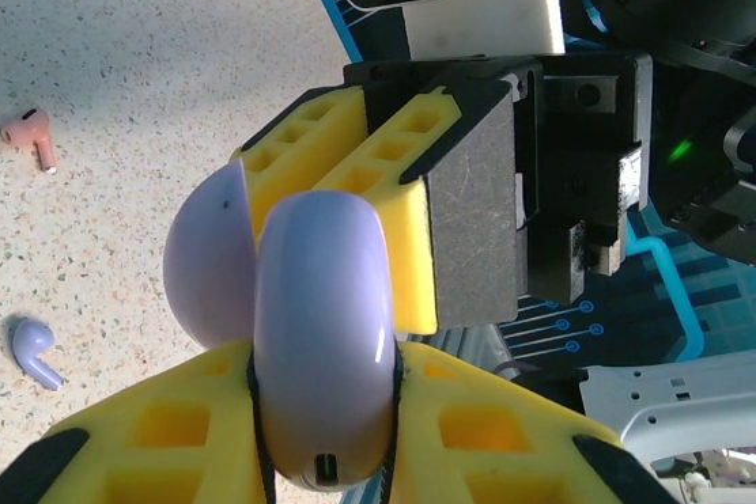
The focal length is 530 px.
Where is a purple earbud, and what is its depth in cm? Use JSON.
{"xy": [31, 337], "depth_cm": 22.0}
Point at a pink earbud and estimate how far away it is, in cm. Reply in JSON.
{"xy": [29, 129], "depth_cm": 25.2}
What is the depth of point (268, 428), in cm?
7.0
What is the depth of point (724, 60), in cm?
17.8
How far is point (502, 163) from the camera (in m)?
0.122
